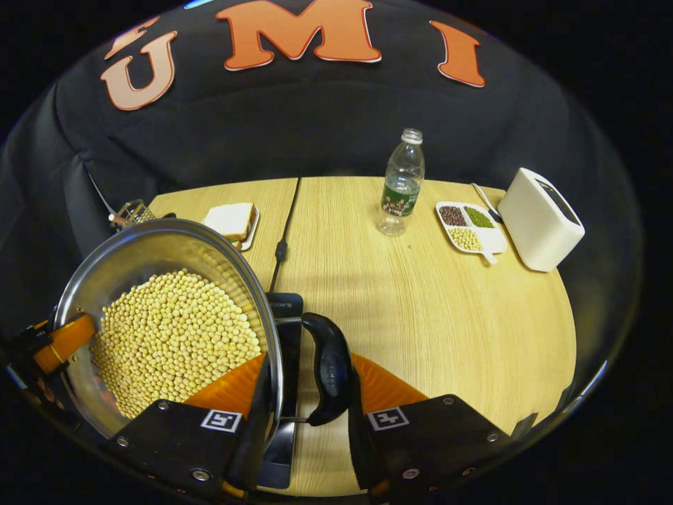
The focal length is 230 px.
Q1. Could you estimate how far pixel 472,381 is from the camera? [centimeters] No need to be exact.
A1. 25 centimetres.

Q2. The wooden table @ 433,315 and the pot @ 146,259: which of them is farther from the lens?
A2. The wooden table.

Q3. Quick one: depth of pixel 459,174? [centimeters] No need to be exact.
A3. 65 centimetres.

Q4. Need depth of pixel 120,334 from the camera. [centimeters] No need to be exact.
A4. 14 centimetres.

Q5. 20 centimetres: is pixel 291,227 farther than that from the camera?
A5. Yes.

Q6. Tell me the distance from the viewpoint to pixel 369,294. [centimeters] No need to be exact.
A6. 36 centimetres.

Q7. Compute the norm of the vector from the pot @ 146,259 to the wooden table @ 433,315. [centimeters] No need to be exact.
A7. 39 centimetres.

